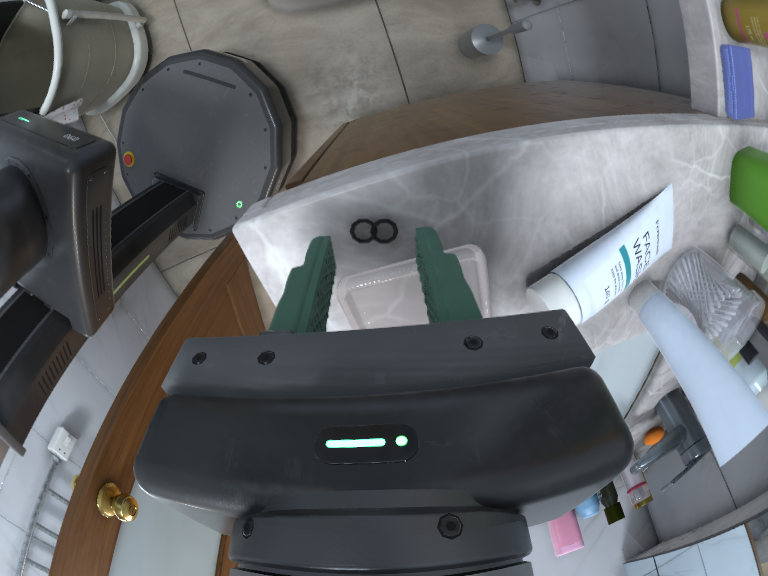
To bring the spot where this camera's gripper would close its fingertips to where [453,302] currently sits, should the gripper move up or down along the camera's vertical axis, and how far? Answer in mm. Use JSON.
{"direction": "down", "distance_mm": 26}

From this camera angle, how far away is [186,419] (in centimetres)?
5.6

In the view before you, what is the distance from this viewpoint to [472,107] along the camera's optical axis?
360 millimetres

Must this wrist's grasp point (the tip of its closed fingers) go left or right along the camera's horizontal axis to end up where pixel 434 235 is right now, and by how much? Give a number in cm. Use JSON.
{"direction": "right", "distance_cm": 2.9}

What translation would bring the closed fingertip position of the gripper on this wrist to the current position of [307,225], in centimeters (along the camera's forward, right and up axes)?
(1.7, -4.0, 1.6)

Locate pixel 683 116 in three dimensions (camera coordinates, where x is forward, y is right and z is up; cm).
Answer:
(14.8, 25.3, 14.5)

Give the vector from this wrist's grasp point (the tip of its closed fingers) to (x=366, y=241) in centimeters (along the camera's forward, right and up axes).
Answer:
(2.1, -0.5, 0.7)

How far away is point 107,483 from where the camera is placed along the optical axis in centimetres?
33.1

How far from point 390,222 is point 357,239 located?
22 mm

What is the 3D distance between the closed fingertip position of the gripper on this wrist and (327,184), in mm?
54

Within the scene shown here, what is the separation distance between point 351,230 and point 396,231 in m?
0.03

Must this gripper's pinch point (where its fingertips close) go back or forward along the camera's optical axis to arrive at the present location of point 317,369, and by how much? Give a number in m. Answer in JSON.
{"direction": "back", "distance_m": 0.094}

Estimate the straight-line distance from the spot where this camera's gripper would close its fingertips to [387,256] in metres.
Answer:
0.03

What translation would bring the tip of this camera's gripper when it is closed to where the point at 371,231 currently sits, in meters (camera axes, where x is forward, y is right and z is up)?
(0.016, -0.002, 0.012)

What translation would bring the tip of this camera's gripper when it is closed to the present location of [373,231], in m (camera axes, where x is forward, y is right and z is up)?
(0.017, -0.001, 0.012)

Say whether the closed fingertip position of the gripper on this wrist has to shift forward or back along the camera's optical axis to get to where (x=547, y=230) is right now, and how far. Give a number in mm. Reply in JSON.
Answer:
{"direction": "forward", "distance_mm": 21}

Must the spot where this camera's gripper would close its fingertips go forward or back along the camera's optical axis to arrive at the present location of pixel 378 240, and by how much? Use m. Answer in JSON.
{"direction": "forward", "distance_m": 0.020}

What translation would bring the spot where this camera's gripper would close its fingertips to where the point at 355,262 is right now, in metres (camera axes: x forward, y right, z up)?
(0.032, -0.013, -0.005)

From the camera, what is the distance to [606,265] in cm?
16.5
